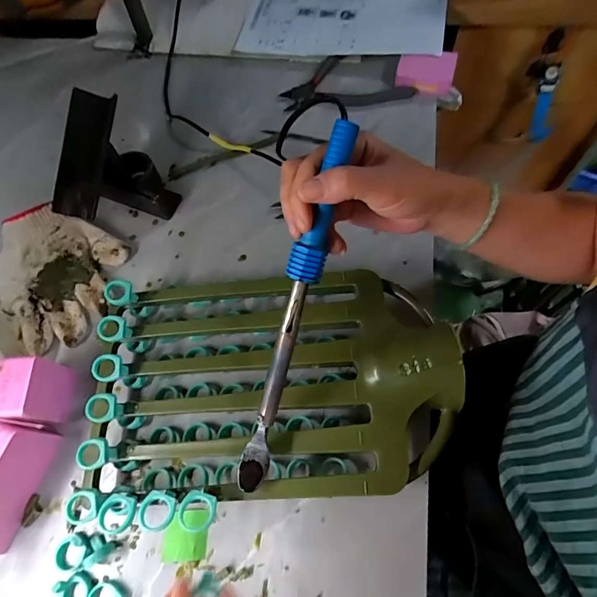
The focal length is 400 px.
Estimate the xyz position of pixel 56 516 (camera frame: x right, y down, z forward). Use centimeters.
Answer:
(-22.9, 20.6, 38.2)

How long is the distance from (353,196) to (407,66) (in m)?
0.39

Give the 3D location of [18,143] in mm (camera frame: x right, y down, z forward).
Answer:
(-439, -243, 633)

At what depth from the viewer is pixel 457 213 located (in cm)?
31.8

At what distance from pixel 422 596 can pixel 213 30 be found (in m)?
0.85

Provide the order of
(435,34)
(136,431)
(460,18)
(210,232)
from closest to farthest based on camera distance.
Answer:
(136,431) → (210,232) → (460,18) → (435,34)

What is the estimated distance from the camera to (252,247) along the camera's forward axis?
0.48 meters

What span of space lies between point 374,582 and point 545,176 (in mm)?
849

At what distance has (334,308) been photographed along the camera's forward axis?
38.6cm

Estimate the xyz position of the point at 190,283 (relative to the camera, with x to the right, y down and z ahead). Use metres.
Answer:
(-0.125, -0.018, 0.467)

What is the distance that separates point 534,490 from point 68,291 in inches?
20.05

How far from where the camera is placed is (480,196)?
323 millimetres

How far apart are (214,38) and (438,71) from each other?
1.378ft

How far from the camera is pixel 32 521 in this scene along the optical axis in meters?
0.38

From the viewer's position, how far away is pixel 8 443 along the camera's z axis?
348 mm

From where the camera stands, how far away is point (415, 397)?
332mm

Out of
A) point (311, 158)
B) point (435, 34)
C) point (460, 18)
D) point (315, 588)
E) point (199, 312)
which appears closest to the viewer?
point (311, 158)

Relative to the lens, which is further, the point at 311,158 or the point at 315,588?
the point at 315,588

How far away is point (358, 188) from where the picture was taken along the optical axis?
26.2cm

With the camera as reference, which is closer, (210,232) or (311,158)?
(311,158)

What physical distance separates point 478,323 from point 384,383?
270 mm

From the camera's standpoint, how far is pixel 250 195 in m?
0.52

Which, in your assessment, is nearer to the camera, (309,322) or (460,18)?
(309,322)
